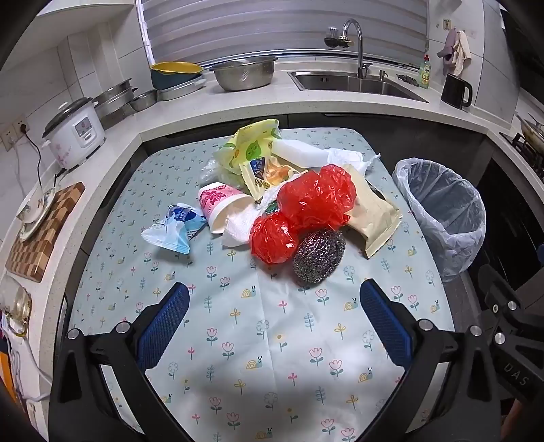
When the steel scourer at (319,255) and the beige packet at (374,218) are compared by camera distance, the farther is the beige packet.
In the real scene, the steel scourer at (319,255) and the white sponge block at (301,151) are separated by 212 millimetres, point to point.
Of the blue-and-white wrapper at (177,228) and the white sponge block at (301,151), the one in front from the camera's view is the blue-and-white wrapper.
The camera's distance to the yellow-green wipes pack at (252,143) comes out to 397 millimetres.
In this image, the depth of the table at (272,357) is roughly 210 millimetres.
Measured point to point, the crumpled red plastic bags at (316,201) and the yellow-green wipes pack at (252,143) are 250 millimetres apart.
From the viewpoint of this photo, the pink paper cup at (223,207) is 310 millimetres away.
